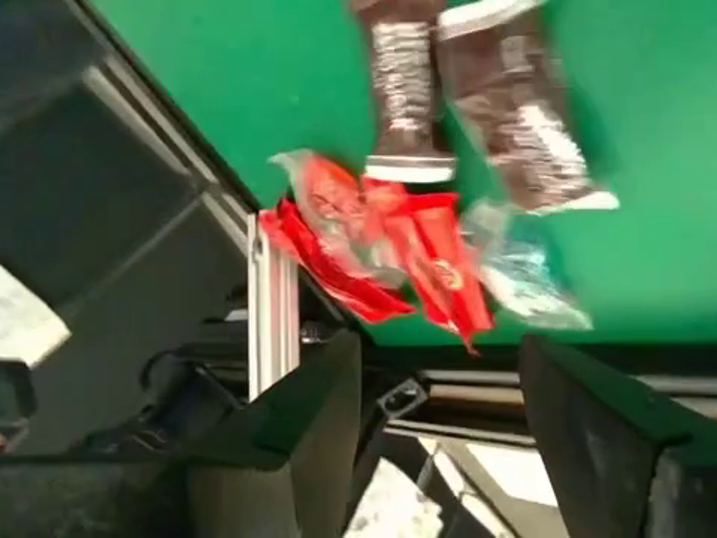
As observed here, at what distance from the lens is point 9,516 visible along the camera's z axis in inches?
1.53

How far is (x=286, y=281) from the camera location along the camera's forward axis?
0.845ft

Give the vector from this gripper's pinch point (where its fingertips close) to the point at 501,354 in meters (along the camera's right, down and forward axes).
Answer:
(0.048, 0.022, 0.119)

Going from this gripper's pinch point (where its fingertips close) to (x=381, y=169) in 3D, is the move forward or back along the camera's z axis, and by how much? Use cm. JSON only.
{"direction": "forward", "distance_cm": 6.3}

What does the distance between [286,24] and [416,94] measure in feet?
0.175

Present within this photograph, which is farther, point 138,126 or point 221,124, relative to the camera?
point 138,126

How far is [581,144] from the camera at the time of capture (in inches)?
5.50

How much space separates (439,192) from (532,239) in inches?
1.51

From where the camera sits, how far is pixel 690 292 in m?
0.156

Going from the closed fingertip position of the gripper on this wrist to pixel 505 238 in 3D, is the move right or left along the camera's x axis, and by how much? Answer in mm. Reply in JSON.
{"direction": "right", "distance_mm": 36}

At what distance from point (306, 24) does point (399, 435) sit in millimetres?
228

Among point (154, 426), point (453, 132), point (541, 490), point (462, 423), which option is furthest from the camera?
point (154, 426)

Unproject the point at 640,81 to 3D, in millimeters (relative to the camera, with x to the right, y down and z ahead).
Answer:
(74, -49, 121)

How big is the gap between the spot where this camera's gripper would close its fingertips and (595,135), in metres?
0.081

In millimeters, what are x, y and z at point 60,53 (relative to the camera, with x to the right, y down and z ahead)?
(-144, -105, 248)

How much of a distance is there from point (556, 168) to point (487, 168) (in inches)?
1.08

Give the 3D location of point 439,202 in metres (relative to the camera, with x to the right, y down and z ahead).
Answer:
(0.030, -0.024, 0.175)

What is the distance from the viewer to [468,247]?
0.615 ft

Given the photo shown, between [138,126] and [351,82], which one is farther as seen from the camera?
[138,126]

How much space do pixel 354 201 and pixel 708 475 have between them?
16.2cm

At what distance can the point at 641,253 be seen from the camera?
15.6cm

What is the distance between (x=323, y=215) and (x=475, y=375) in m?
0.109

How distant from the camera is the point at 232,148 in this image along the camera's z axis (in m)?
0.228

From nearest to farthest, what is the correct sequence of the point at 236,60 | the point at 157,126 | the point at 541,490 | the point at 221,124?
the point at 236,60, the point at 221,124, the point at 157,126, the point at 541,490

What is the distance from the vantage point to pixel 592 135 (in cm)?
13.6

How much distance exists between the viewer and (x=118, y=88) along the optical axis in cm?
24.3

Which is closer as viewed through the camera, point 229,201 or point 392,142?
point 392,142
